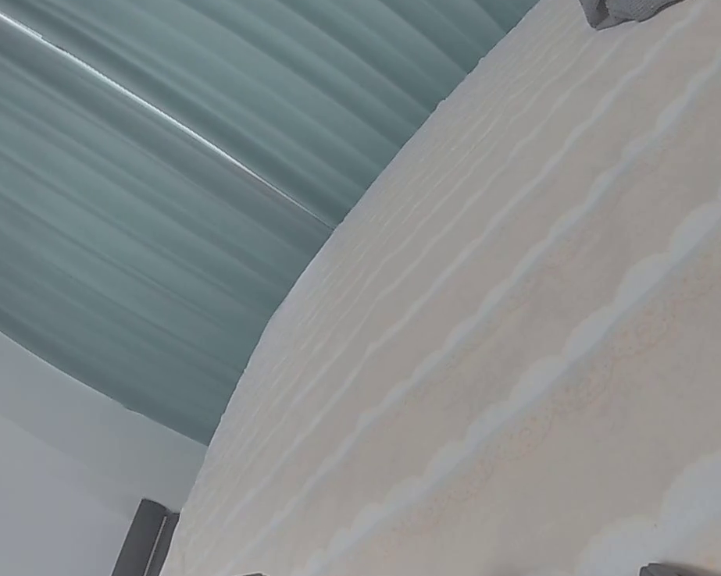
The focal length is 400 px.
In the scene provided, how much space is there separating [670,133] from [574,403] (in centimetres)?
14.6

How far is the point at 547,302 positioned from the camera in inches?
6.59

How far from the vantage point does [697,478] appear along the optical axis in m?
0.069

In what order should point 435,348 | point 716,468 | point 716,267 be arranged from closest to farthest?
point 716,468
point 716,267
point 435,348

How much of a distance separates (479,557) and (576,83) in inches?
14.44

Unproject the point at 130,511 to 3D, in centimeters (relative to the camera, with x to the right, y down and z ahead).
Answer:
(-142.5, 122.2, 205.1)

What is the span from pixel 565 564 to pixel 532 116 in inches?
14.57

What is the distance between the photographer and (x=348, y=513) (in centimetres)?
20.8

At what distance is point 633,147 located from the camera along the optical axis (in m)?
0.180

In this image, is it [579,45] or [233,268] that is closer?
[579,45]

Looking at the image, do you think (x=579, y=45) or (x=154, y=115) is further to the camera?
(x=154, y=115)

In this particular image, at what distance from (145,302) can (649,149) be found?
2156mm

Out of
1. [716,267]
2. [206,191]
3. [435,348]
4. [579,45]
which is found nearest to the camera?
[716,267]

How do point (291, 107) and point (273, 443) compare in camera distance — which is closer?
point (273, 443)

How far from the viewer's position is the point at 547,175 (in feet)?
0.809

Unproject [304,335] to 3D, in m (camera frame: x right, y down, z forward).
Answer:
(-0.092, 0.074, 0.662)

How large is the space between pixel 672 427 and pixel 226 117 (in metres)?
1.729

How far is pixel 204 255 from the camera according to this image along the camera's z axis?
5.994 feet

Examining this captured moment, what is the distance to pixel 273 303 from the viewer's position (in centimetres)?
191.0

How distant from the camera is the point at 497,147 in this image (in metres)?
0.380

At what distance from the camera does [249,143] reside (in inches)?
62.69

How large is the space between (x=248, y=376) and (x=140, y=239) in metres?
1.091

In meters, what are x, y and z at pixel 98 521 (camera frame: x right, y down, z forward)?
(-1.641, 1.276, 2.006)
